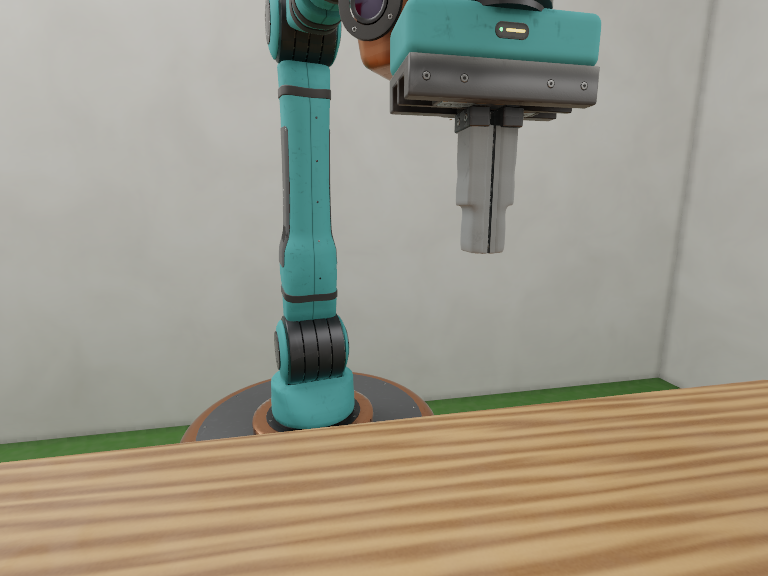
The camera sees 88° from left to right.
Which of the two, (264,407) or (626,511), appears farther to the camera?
(264,407)

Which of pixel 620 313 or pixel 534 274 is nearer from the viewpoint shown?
pixel 534 274

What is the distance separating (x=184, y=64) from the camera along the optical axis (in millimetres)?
1457

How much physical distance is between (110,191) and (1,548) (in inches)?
62.69

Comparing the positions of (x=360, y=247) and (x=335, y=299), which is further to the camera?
(x=360, y=247)

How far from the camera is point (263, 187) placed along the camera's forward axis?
1593 millimetres

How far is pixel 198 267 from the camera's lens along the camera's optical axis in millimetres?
1604

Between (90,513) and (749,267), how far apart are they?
90.83 inches

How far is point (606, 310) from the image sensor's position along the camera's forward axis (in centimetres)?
202.9

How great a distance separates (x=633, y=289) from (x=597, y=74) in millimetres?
2161

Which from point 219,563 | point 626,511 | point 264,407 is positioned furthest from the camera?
point 264,407

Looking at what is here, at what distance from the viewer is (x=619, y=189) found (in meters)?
1.908

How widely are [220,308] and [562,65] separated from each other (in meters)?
1.648

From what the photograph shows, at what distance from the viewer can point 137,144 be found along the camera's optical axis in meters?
1.478

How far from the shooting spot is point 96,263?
1.529 meters

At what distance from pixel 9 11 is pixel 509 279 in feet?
7.004

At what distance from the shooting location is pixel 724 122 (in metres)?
1.788

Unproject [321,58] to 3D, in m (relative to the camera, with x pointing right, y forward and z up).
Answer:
(-0.107, 0.676, 0.392)

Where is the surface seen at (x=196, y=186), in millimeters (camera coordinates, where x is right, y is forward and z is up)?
(-733, 1544, 397)

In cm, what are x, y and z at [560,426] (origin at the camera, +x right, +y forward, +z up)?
(15.3, 34.3, -12.0)

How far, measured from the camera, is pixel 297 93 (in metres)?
0.665

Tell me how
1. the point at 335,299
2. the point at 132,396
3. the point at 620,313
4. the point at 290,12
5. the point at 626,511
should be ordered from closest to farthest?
the point at 626,511, the point at 290,12, the point at 335,299, the point at 132,396, the point at 620,313

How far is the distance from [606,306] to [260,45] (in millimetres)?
1971
